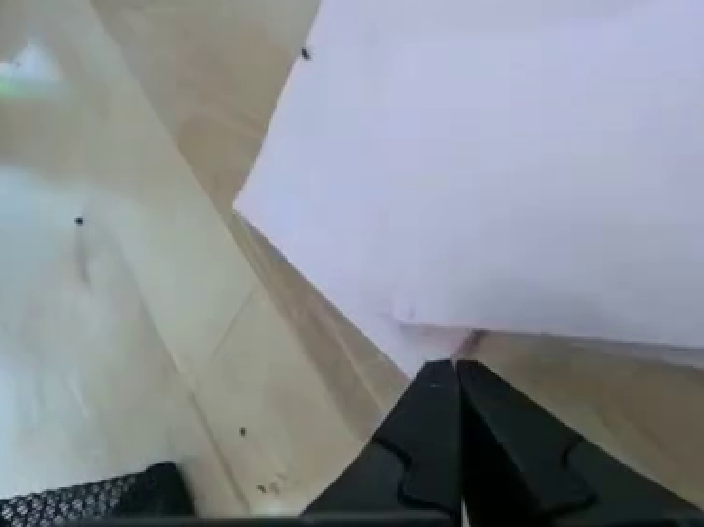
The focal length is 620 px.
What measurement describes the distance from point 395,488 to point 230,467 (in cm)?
9.5

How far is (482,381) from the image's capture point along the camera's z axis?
0.304 ft

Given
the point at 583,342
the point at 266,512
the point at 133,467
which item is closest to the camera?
the point at 583,342

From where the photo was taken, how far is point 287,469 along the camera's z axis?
5.24 inches

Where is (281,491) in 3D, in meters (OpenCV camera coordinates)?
(-0.015, 0.050, 0.134)

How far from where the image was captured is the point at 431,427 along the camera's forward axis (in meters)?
0.077

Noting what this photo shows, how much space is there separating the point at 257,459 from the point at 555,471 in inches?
3.57

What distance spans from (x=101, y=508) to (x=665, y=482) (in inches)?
5.60

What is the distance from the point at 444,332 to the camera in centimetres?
10.5

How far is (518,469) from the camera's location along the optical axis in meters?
0.066

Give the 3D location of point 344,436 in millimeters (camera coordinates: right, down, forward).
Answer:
(-1, 34, 121)

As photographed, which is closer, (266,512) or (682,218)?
(682,218)

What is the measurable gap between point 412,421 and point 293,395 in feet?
0.187

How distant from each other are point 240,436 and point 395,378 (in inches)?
2.02

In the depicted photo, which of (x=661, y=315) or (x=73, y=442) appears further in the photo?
(x=73, y=442)

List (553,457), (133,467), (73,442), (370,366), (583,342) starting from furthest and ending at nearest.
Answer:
1. (73,442)
2. (133,467)
3. (370,366)
4. (583,342)
5. (553,457)

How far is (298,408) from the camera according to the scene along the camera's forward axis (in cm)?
13.1

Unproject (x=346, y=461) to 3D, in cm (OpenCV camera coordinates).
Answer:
(-0.1, 3.9, 12.1)

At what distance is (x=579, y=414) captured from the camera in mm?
88

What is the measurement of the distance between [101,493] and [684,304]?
0.153m

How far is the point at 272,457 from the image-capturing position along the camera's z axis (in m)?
0.137

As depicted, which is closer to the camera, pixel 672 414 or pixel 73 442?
pixel 672 414

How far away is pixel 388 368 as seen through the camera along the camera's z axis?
4.47 inches
